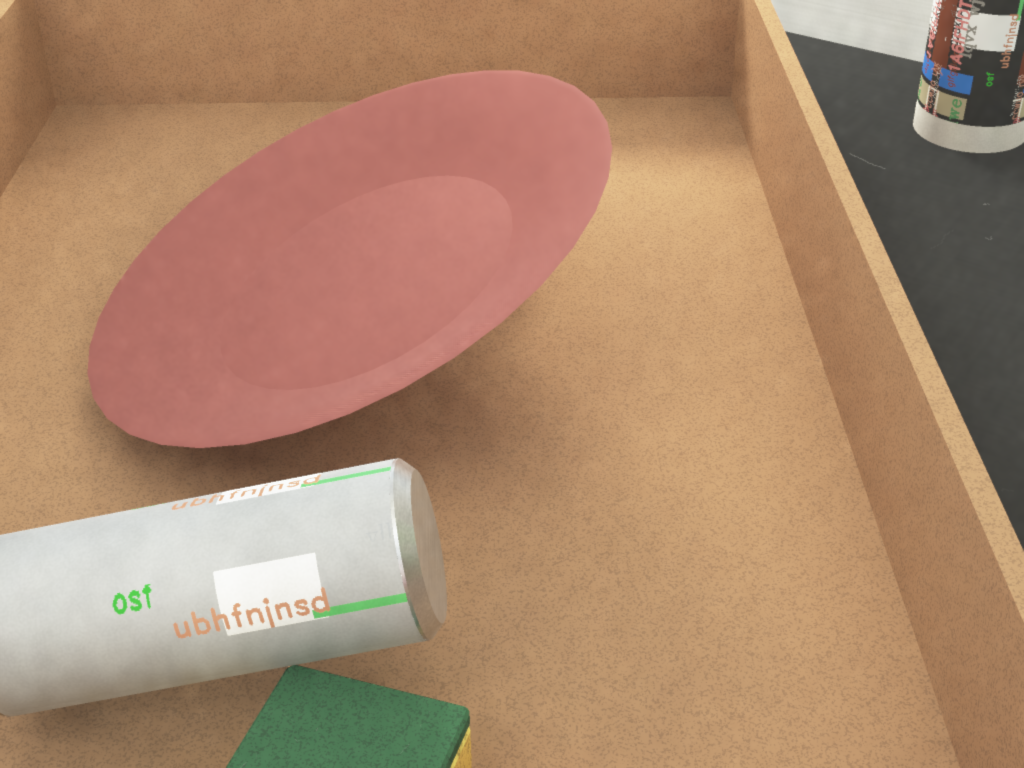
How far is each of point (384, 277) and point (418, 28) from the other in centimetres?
25.9

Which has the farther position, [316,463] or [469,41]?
[469,41]

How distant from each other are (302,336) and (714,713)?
22.7 centimetres

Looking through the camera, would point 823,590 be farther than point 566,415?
No

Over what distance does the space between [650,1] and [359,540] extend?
1.551 feet

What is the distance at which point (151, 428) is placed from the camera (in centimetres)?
51.1

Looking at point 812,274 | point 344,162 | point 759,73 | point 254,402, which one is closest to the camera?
point 254,402

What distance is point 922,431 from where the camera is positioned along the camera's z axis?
0.439m

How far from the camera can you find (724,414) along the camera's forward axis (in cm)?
54.9

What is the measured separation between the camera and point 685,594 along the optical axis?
46.7 centimetres

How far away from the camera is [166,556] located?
38.6 centimetres

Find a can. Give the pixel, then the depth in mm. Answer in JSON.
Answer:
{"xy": [218, 586], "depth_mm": 382}

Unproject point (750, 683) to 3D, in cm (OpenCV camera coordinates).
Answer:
(7.4, 9.3, 43.5)

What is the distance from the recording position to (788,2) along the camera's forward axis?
1.047 meters

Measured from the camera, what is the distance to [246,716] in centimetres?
42.6

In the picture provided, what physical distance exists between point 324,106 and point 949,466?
0.479 metres

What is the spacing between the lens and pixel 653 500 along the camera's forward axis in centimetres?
50.7

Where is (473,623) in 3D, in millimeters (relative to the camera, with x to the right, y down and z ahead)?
(-13, 78, 457)
